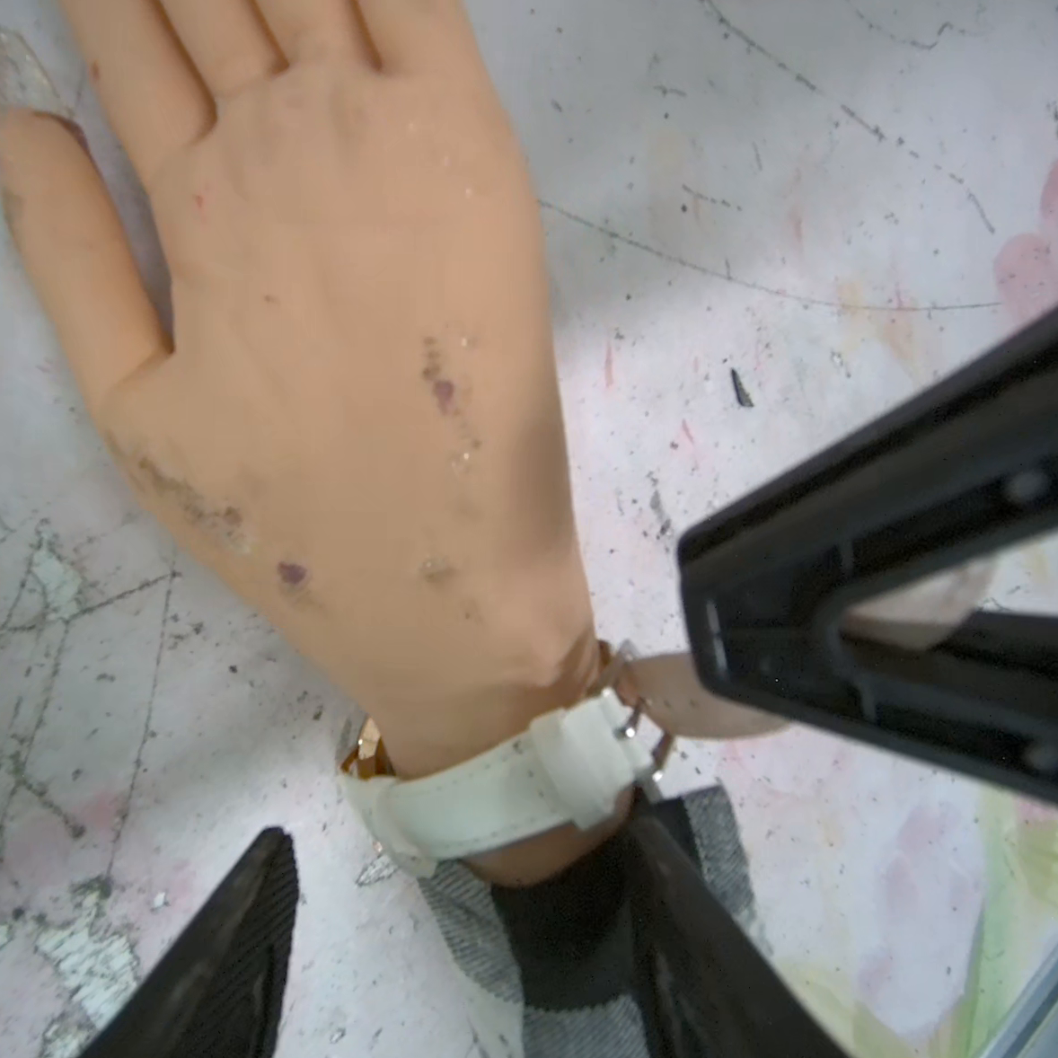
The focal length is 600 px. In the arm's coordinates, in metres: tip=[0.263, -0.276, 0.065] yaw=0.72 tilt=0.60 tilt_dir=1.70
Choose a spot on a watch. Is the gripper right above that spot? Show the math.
Watch: at (506, 796)
Going straight down, the gripper lands at: (451, 845)
Error right in the picture ~ 0.009 m
Error up in the picture ~ 0.008 m
Picture right, in the arm's axes = (cos(yaw), sin(yaw)) = (cos(0.72), sin(0.72)) = (0.752, 0.659)
Picture up, in the arm's axes = (-sin(yaw), cos(yaw)) = (-0.659, 0.752)
Move = error right * picture right + error up * picture up = 0.009 * (0.752, 0.659) + 0.008 * (-0.659, 0.752) = (0.001, 0.012) m
New position = tip + move = (0.263, -0.276) + (0.001, 0.012) = (0.264, -0.264) m
Distance to move = sqrt(0.001**2 + 0.012**2) = 0.012 m
Lined up (within 0.02 m)? 0.012 < 0.02, so yes
